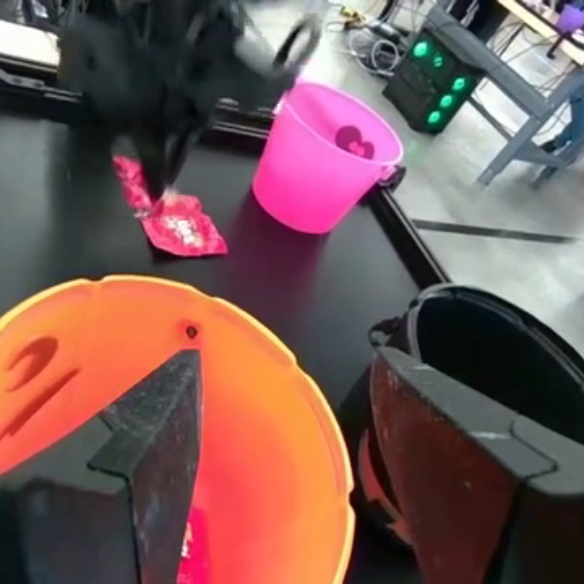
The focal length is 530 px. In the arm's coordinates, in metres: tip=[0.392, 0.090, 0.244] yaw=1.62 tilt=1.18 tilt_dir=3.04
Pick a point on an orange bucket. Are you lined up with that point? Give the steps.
Orange bucket: pixel (99, 346)
Going straight down, the gripper lands: below the image
Error right in the image ≈ -0.035 m
Error up in the image ≈ 0.124 m
Image right, in the arm's axes = (cos(yaw), sin(yaw)) = (cos(1.62), sin(1.62)) = (-0.049, 0.999)
Image up, in the arm's axes = (-sin(yaw), cos(yaw)) = (-0.999, -0.049)
Move = error right * image right + error up * image up = -0.035 * (-0.049, 0.999) + 0.124 * (-0.999, -0.049) = (-0.122, -0.041) m
Target = tip + move = (0.392, 0.090) + (-0.122, -0.041) = (0.270, 0.049) m
Distance to move = sqrt((-0.122)^2 + (-0.041)^2) = 0.129 m
Lined up (within 0.02 m)? 0.129 >= 0.02, so no
